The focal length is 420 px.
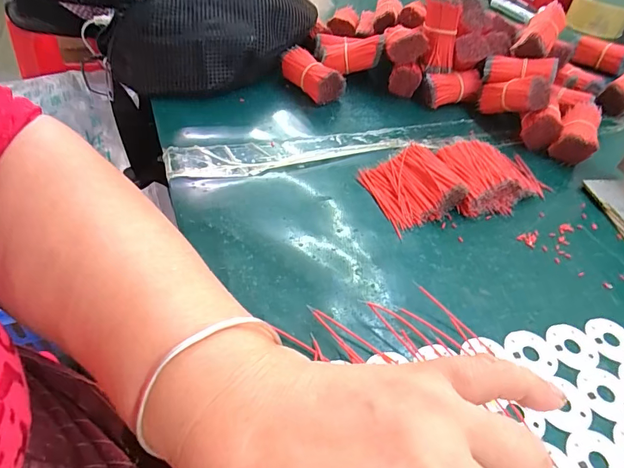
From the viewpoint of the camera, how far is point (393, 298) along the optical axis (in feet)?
0.899

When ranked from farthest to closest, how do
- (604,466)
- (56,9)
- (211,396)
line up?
(56,9), (604,466), (211,396)

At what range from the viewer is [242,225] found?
307mm

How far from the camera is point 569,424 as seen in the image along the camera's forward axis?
0.747 feet

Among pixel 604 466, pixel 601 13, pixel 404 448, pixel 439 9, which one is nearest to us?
pixel 404 448

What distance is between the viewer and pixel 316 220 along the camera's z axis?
1.045 ft

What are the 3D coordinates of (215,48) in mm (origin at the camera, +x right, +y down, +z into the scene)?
(-94, -182, 409)

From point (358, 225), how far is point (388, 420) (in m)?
0.192

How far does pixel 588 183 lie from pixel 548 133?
60 millimetres

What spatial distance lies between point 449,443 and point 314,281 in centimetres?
15.5

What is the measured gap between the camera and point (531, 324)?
272mm

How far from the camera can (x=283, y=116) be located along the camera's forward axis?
42.0 cm

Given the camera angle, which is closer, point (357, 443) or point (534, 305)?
point (357, 443)

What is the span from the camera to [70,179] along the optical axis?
0.711ft

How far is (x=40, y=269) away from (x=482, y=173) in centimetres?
32.0

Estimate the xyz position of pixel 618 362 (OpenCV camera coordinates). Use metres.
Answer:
(0.191, 0.080, 0.260)

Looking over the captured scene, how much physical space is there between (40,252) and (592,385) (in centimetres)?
30.8

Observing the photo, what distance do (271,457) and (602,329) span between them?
0.247m

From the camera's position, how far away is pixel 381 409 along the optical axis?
14.2cm

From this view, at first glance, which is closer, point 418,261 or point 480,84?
point 418,261

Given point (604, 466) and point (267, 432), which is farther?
point (604, 466)

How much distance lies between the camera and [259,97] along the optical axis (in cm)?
44.1

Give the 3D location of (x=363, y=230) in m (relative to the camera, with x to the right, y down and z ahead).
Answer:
(0.039, -0.003, 0.316)
